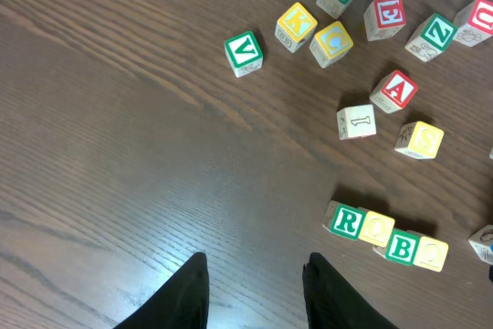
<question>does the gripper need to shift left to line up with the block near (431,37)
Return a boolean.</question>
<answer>false</answer>
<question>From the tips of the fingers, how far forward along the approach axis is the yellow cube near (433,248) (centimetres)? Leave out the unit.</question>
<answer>15.8</answer>
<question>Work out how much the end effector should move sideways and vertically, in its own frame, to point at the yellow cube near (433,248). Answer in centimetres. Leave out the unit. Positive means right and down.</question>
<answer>[18.0, 13.3]</answer>
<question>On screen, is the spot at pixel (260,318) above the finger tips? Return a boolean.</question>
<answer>false</answer>
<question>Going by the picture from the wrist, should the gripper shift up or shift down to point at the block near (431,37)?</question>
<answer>up</answer>
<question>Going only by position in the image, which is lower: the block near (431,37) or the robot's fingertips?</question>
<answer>the robot's fingertips</answer>
